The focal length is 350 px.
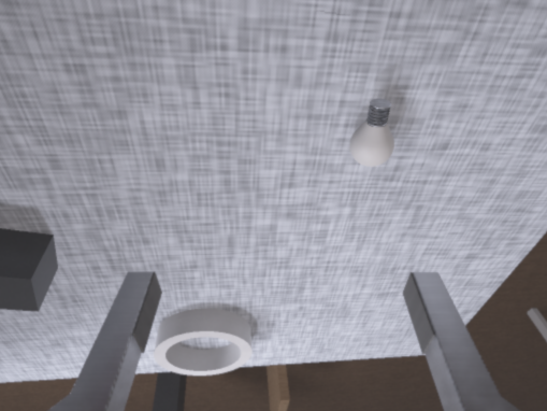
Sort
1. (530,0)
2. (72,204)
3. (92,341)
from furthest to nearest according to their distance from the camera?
(92,341)
(72,204)
(530,0)

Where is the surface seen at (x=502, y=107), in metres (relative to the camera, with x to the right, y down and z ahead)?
(0.143, -0.062, 0.218)

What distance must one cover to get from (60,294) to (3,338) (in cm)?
10.3

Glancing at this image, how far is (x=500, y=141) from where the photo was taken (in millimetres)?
236

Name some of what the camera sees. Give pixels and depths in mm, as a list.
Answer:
- bulb [373,136]: 198 mm
- block [25,269]: 229 mm

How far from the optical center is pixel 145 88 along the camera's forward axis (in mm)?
189

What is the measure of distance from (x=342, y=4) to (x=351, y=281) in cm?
23.9

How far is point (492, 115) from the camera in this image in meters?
0.221

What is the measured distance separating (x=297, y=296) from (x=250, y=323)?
0.064m

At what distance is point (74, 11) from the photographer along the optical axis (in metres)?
0.161

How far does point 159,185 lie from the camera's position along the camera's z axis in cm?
23.4

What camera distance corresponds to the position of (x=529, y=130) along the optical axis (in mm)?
232

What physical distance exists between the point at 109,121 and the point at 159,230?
0.304 feet

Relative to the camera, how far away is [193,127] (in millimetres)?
207

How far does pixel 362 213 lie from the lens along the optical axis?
0.271m

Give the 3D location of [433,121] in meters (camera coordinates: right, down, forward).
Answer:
(0.101, -0.053, 0.220)

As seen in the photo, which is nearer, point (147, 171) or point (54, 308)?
point (147, 171)

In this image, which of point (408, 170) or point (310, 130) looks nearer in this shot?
point (310, 130)
